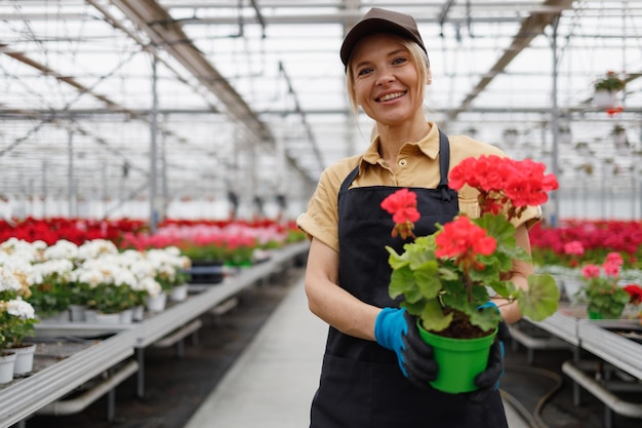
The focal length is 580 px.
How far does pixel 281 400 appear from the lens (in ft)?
11.8

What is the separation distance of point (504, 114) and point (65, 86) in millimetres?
9348

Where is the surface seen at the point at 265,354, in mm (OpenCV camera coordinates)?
(-466, 1172, 4801)

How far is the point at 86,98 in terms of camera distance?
11.2 metres

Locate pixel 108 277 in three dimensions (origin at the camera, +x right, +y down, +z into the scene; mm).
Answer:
(-1154, 345, 3121)

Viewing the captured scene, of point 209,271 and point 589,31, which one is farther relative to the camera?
point 589,31

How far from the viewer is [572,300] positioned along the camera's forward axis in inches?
151

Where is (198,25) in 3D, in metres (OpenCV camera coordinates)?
(-1.41, -2.17, 6.61)

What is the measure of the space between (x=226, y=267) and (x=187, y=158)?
17.3 meters

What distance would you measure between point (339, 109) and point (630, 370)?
1013 cm

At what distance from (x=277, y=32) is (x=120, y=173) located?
1778cm

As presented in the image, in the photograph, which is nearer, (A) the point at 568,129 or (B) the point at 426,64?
(B) the point at 426,64

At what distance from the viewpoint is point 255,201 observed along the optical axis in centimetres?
1299

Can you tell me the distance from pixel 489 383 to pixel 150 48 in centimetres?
514

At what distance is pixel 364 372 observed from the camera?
1140 mm

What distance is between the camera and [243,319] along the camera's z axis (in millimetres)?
6586

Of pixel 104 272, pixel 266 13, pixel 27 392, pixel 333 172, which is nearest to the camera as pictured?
pixel 333 172

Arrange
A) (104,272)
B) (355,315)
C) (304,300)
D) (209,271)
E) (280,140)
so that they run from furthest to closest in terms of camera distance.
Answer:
(280,140) → (304,300) → (209,271) → (104,272) → (355,315)

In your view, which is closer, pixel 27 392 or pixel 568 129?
pixel 27 392

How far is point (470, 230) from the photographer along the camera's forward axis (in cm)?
82

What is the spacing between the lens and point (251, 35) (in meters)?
7.57

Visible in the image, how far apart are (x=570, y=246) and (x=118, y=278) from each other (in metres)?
2.95

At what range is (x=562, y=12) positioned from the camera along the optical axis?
5.81 m
